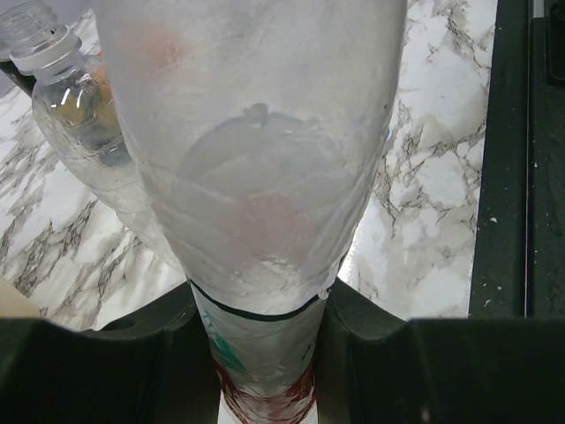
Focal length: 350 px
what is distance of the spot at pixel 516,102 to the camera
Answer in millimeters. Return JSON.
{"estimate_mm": 333}

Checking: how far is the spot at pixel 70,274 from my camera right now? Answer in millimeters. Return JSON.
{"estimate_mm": 337}

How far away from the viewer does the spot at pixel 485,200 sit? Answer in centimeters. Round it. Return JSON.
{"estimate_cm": 28}

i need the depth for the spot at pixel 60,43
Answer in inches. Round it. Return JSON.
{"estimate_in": 6}

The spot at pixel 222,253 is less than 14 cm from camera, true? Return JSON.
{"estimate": true}

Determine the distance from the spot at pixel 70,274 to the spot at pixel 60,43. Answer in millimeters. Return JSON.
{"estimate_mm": 249}

